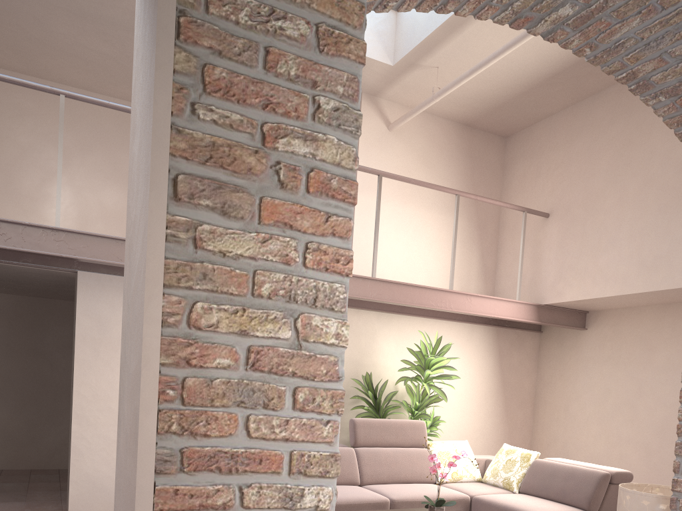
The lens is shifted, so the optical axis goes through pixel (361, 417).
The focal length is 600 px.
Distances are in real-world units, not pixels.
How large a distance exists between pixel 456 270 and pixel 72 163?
4.39 meters

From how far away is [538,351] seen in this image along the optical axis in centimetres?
748

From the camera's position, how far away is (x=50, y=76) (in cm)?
631

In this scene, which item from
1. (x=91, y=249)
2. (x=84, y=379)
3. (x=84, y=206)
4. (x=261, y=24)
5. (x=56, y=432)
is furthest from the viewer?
(x=56, y=432)

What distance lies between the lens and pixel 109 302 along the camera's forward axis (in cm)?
502

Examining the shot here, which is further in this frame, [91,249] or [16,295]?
[16,295]

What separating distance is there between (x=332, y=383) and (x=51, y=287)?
5725mm

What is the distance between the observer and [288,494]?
1347mm

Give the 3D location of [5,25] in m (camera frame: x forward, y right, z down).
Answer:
(5.41, -3.19, -3.51)

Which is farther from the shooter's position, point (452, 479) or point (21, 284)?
point (21, 284)

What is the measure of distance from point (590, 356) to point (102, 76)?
5983 mm

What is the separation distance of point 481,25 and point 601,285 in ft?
8.24

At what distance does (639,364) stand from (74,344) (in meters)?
5.38

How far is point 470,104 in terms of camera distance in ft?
20.8

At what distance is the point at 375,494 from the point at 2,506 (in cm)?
326

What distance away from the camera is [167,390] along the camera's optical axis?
47.8 inches

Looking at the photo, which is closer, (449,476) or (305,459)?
(305,459)

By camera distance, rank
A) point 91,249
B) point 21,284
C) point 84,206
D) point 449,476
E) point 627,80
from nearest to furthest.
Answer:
point 627,80 → point 91,249 → point 449,476 → point 21,284 → point 84,206

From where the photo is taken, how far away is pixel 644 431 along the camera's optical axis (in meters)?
6.13

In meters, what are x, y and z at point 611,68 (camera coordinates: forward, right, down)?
(2.19, 0.91, -1.26)

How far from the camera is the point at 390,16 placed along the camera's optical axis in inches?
221

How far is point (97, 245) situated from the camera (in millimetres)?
4469

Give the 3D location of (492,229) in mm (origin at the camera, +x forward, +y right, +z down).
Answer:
(7130, 1548, -2216)
